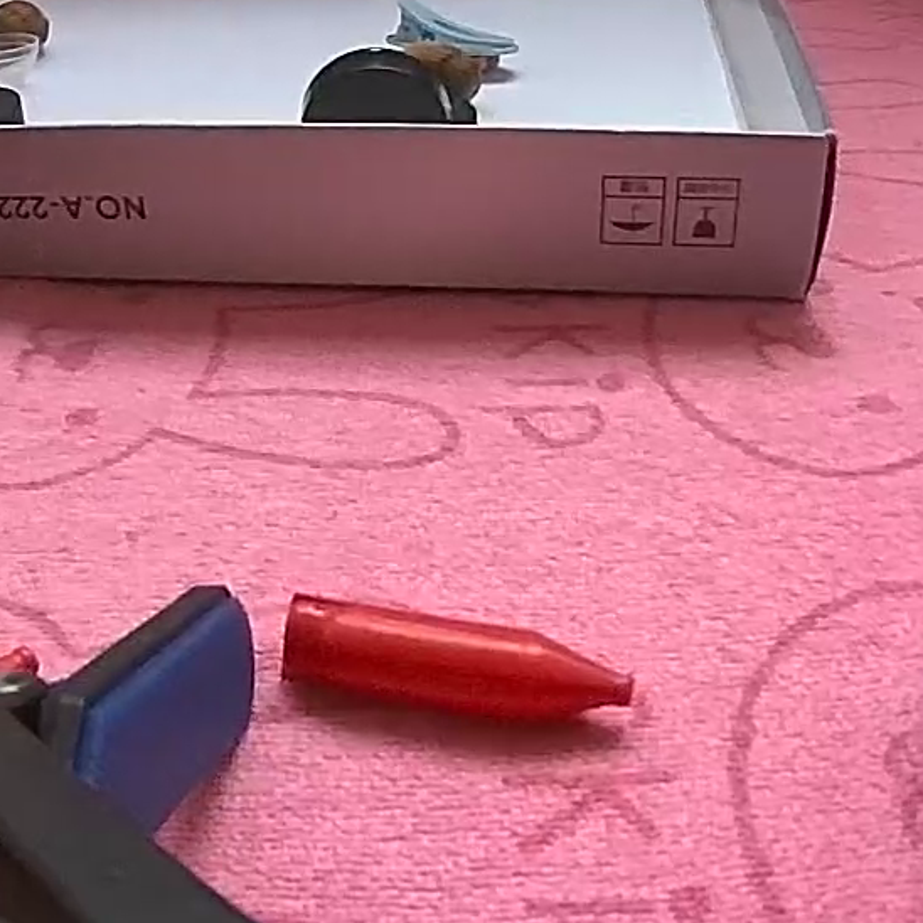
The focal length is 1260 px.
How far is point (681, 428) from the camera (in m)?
0.214
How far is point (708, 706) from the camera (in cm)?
16.0
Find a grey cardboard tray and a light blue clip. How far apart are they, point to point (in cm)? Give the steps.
Grey cardboard tray: at (649, 144), depth ≈ 23.3 cm
Light blue clip: at (480, 46), depth ≈ 34.8 cm
Difference across the image ≈ 6.3 cm
Depth difference = 34.8 − 23.3 = 11.5 cm
Distance = √(difference across the image² + depth difference²) = √(6.3² + 11.5²) = 13.1 cm
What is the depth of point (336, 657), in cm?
15.4
